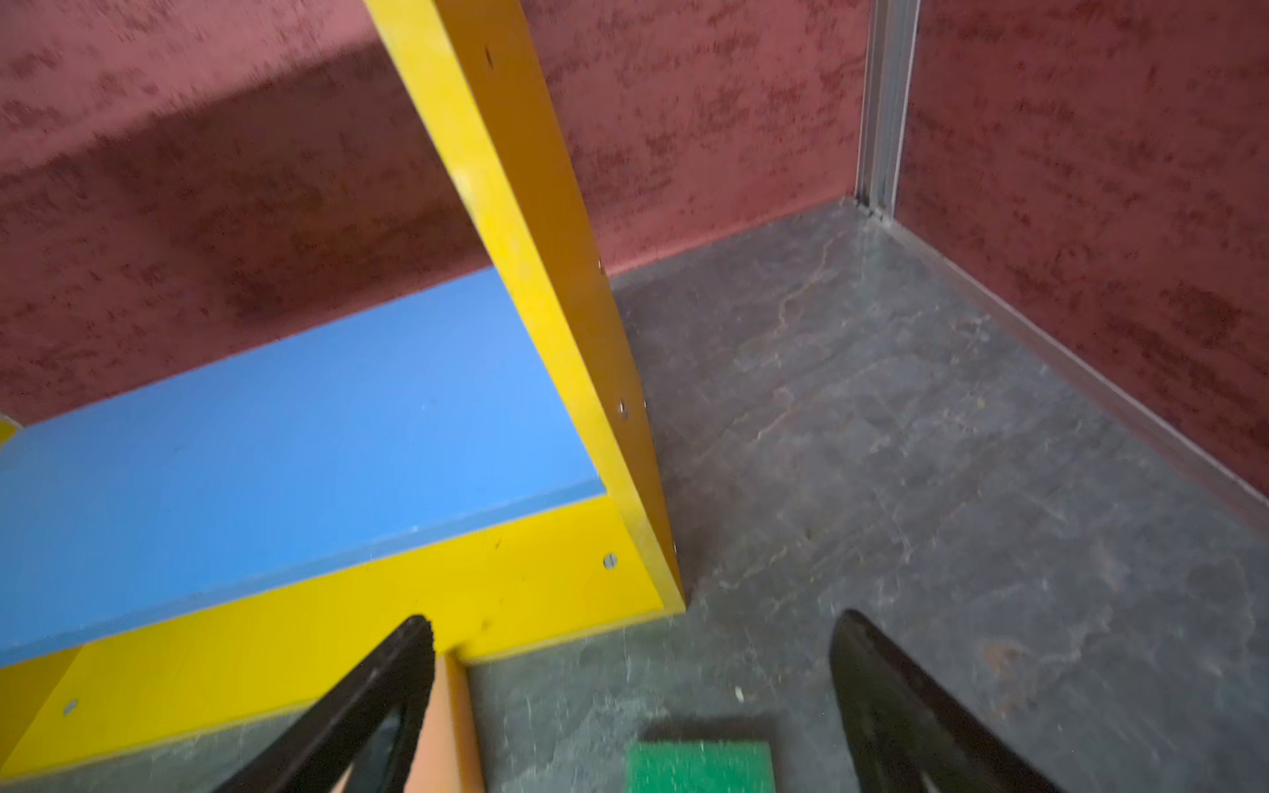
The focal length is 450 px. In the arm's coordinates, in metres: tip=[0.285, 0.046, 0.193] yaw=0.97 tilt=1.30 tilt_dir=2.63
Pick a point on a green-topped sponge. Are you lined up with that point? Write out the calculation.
Green-topped sponge: at (694, 766)
Going straight down, the gripper lands at: (728, 773)
Gap right in the image: about -0.016 m
Gap up in the image: about 0.004 m
Image right, in the arm's axes = (cos(yaw), sin(yaw)) = (cos(0.97), sin(0.97)) = (0.565, 0.825)
Image up, in the arm's axes = (-sin(yaw), cos(yaw)) = (-0.825, 0.565)
Move = gap right * image right + gap up * image up = -0.016 * (0.565, 0.825) + 0.004 * (-0.825, 0.565) = (-0.012, -0.011) m
New position = tip + move = (0.285, 0.046) + (-0.012, -0.011) = (0.273, 0.035) m
Distance to move = sqrt((-0.012)^2 + (-0.011)^2) = 0.016 m
Lined up (within 0.02 m)? 0.016 < 0.02, so yes
